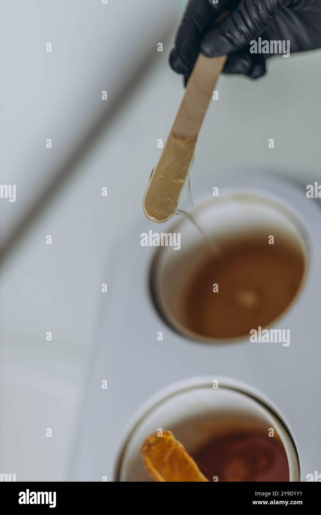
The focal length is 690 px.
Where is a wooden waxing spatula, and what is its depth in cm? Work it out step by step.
Pixel: (181, 141)
Edges: (153, 220), (211, 58)
Apparent size = √((211 − 153)² + (220 − 58)²) = 172 px
True size ≈ 9.3 cm
Depth = focal length × true size / apparent size = 690 × 9.3 / 172 = 37.3 cm
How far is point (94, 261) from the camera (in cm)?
49.4
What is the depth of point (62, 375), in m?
0.48
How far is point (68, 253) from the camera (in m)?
0.50
